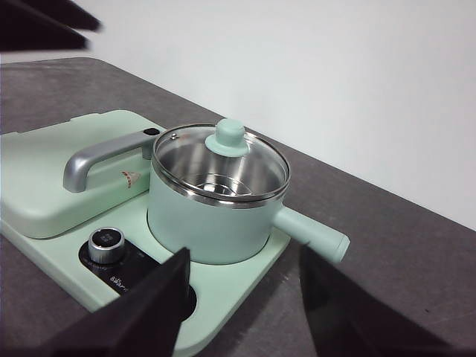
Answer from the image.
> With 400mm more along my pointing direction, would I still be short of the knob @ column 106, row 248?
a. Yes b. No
b
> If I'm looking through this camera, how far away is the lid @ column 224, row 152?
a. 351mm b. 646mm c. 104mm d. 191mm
a
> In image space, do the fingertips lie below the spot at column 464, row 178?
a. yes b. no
a
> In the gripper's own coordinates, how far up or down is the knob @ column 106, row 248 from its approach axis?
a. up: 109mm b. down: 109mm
b
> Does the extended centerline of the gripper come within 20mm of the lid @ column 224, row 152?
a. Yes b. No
b
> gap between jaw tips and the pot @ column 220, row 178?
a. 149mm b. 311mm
b
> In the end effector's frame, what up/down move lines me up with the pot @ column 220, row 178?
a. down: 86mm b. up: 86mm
a
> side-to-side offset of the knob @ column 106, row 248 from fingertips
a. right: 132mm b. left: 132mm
b
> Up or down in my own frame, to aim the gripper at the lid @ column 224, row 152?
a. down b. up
a
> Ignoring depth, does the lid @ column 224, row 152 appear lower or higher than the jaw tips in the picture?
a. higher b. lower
a
